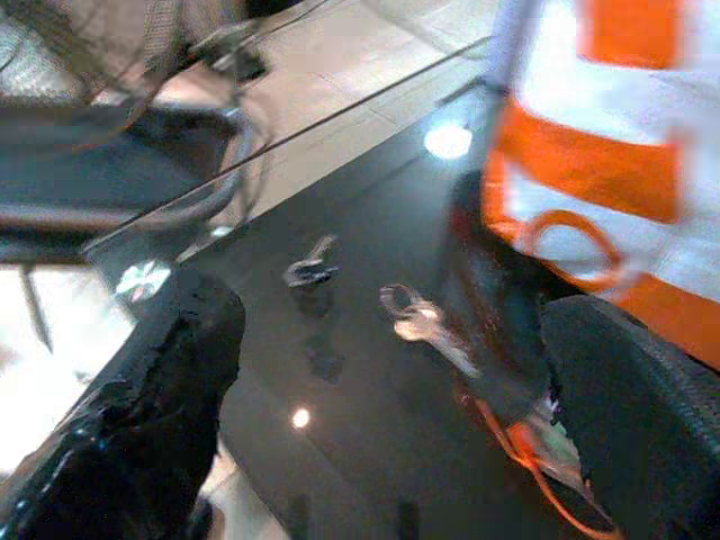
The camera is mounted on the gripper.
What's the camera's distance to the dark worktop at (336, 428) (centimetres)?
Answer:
24.3 cm
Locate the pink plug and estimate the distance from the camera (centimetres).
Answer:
not found
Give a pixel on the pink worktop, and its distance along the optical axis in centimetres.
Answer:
can't see any pink worktop
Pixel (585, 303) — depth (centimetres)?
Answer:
9.0 cm
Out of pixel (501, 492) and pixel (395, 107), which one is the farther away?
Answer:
pixel (395, 107)
